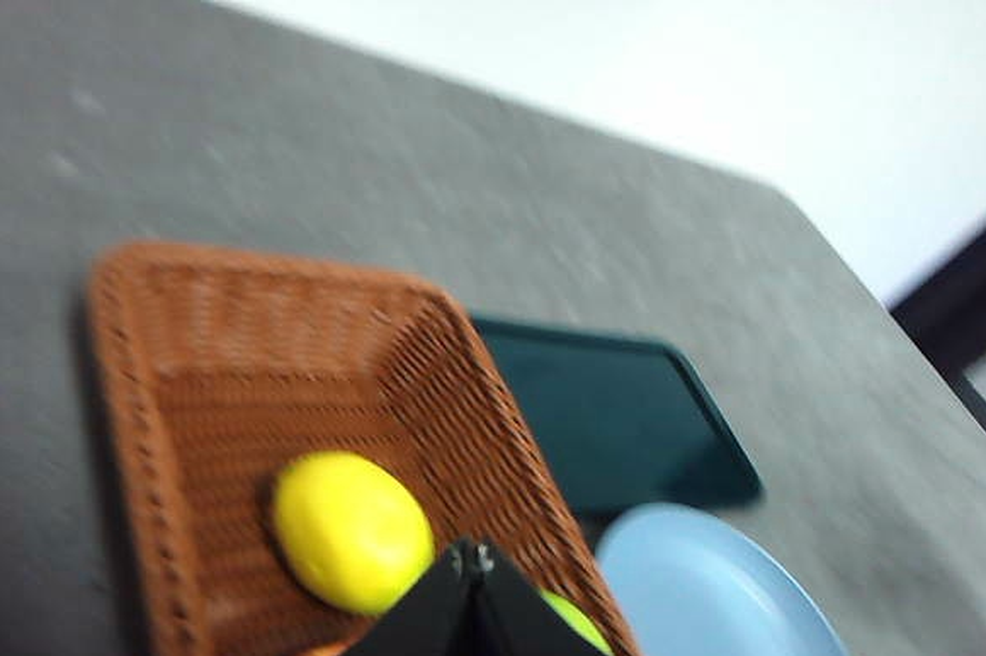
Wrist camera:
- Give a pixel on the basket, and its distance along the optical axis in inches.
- (223, 391), 15.1 inches
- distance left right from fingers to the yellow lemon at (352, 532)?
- 1.9 inches to the left
